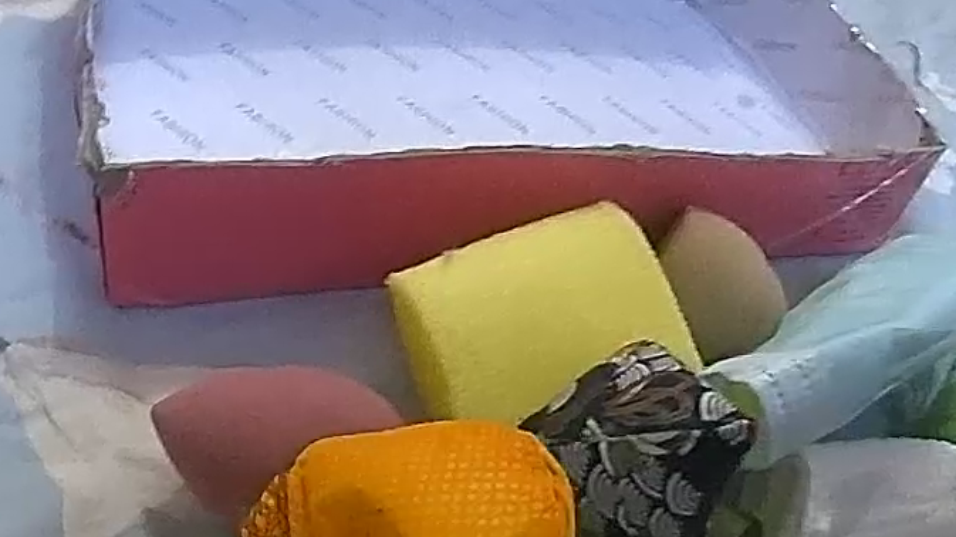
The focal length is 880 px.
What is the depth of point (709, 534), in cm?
17.6
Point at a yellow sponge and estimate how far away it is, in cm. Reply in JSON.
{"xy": [507, 317], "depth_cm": 18.8}
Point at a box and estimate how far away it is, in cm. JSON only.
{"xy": [389, 16], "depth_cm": 31.5}
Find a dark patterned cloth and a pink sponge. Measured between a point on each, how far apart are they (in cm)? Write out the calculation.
Dark patterned cloth: pixel (649, 445), depth ≈ 15.5 cm
Pink sponge: pixel (230, 432), depth ≈ 16.5 cm
Offset in the image plane ≈ 7.8 cm
Depth offset = 16.5 − 15.5 = 1.0 cm
Straight-line distance = √(offset in the image plane² + depth offset²) = √(7.8² + 1.0²) = 7.9 cm
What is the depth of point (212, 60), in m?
0.28
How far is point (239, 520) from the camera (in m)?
0.17
